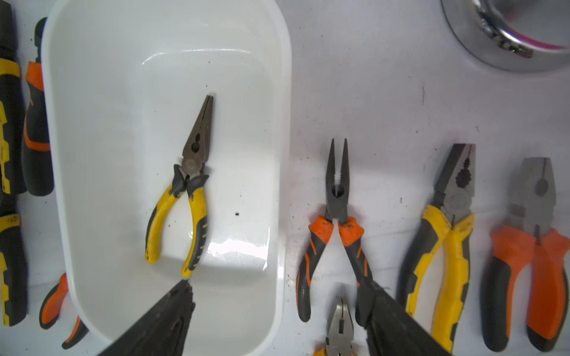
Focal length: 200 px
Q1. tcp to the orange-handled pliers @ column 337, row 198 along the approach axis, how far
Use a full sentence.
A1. In the pointing direction, the distance still to close between the jaws and the orange-handled pliers @ column 337, row 198 is 0.085 metres.

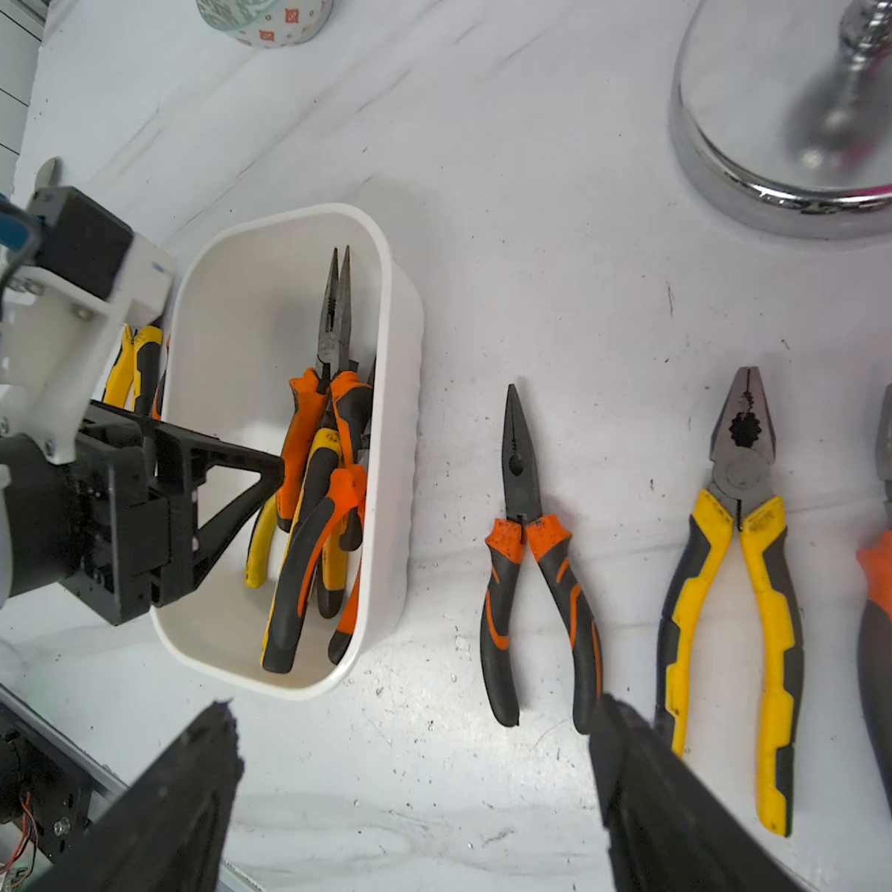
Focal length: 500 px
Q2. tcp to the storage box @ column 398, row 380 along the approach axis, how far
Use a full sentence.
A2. In the pointing direction, the distance still to close between the jaws and the storage box @ column 398, row 380 is 0.187 metres.

